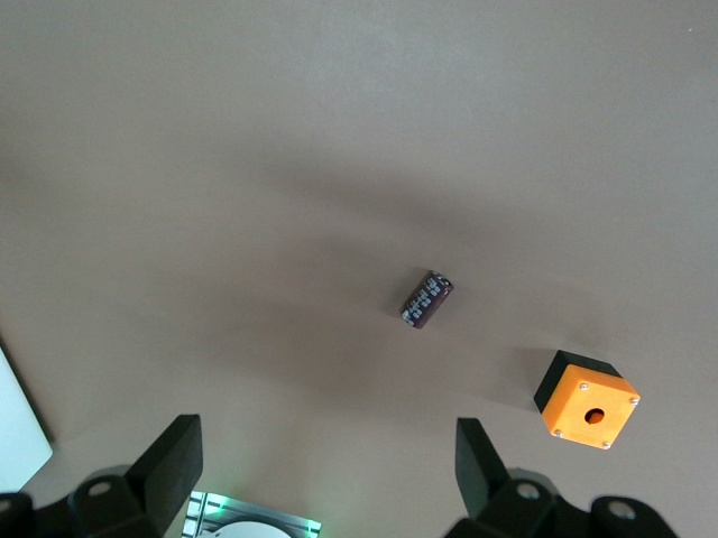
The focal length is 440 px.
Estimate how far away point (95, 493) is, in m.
0.104
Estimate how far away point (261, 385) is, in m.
0.554
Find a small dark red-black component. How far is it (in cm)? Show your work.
Position in the image: (426, 297)
Edge pixels: (407, 322), (443, 276)
Apparent span = sqrt((443 - 407)^2 + (322 - 276)^2) = 58 px
True span ≈ 6.4 cm
Depth = focal length * true span / apparent span = 440 * 6.4 / 58 = 48.6 cm
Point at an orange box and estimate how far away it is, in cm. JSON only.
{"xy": [589, 404], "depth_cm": 46.8}
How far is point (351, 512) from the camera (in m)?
0.628
